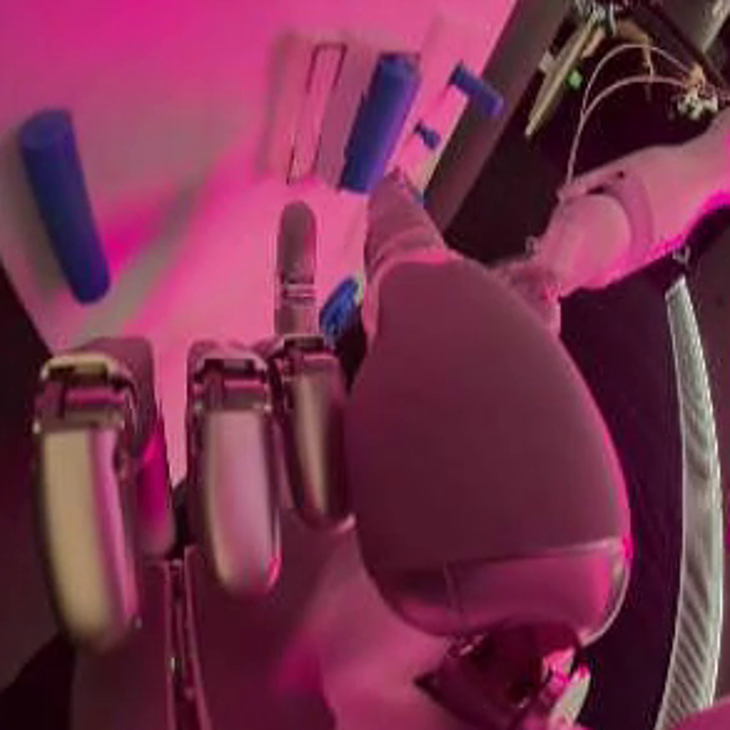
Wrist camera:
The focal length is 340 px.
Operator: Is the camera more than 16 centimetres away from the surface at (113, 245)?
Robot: No.
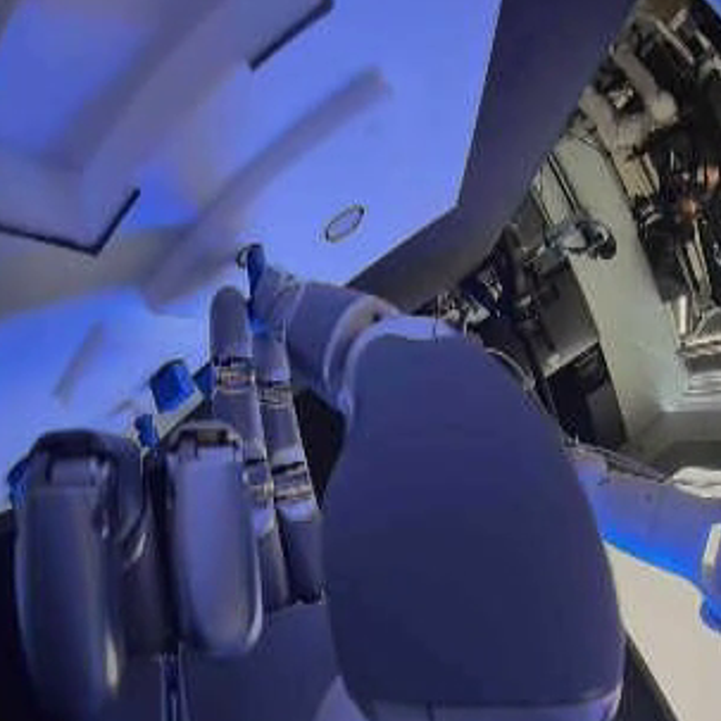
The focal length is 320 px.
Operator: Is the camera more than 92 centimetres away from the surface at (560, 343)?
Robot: Yes.
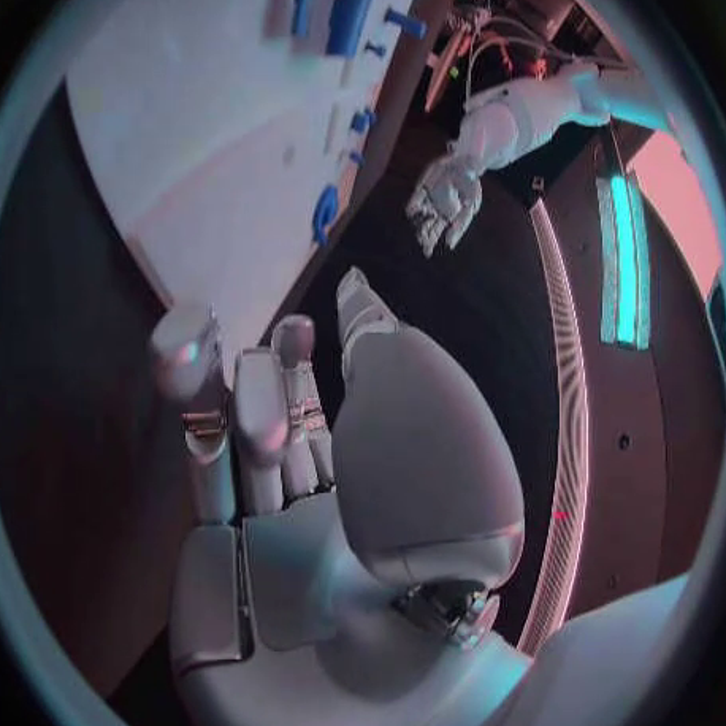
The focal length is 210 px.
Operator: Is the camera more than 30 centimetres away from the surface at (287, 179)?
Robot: No.
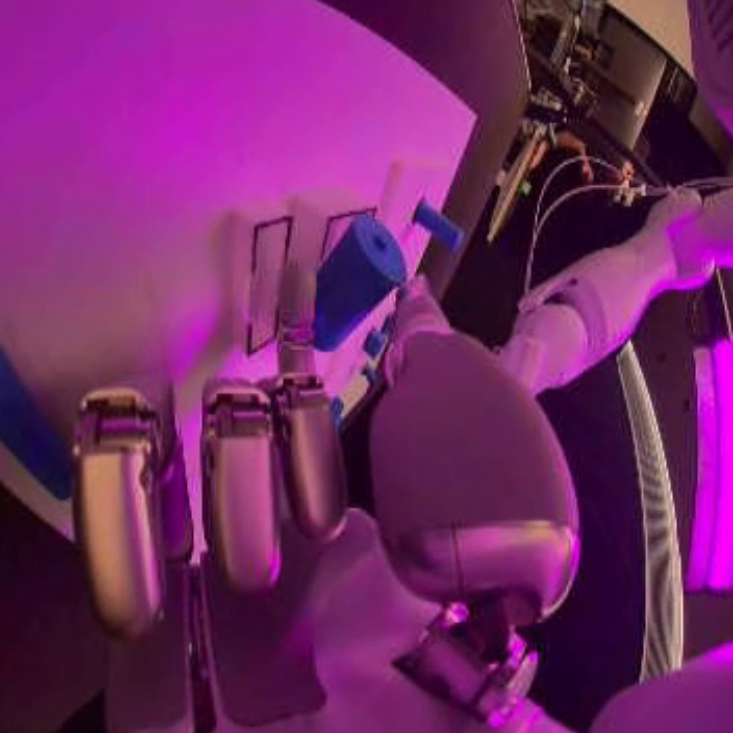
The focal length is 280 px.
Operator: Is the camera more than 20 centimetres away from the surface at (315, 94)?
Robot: No.
